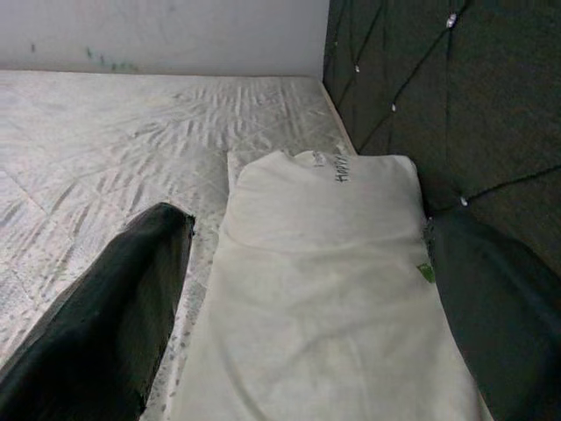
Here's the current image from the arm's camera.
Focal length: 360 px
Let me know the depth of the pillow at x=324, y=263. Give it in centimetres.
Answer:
38.1 cm
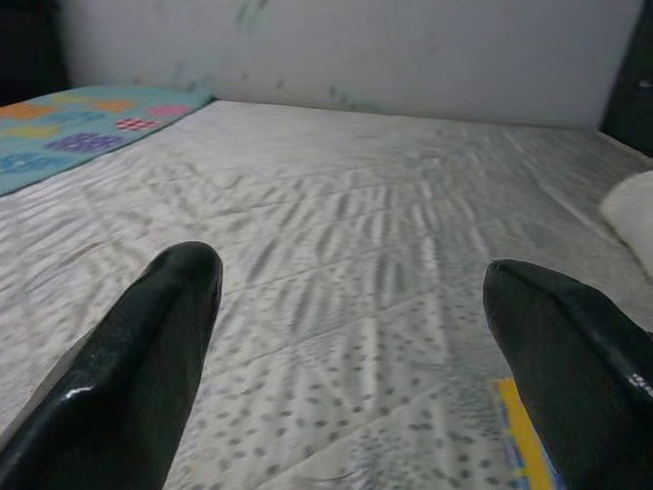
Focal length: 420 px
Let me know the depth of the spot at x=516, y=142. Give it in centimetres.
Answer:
106.6 cm
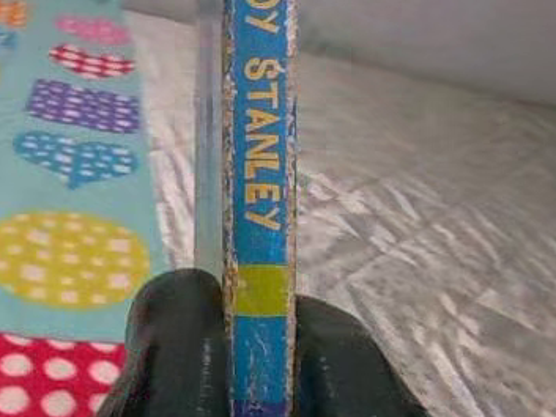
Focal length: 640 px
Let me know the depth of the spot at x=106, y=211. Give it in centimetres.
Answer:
55.2 cm
